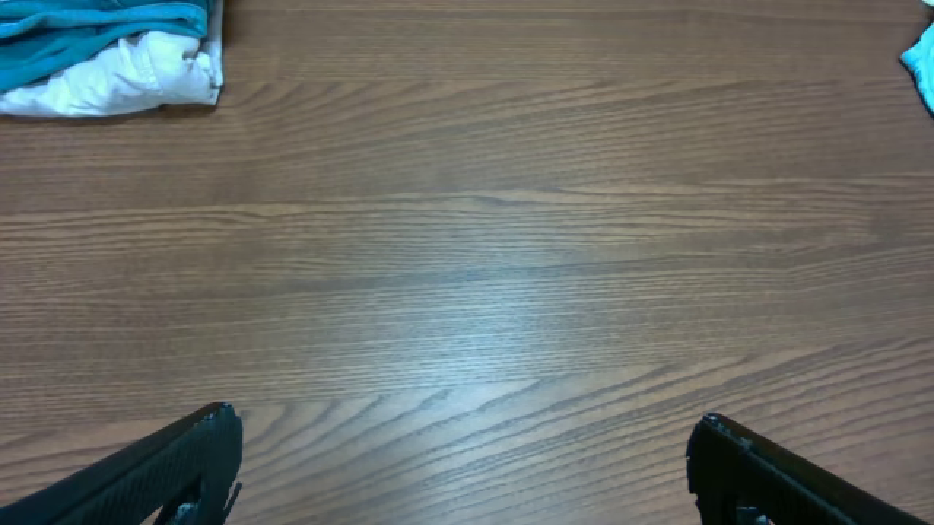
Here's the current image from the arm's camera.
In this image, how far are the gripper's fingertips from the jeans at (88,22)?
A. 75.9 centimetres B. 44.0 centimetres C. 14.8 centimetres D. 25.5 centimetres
B
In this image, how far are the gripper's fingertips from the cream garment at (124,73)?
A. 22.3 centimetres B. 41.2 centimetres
B
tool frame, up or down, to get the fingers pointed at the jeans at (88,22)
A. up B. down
A
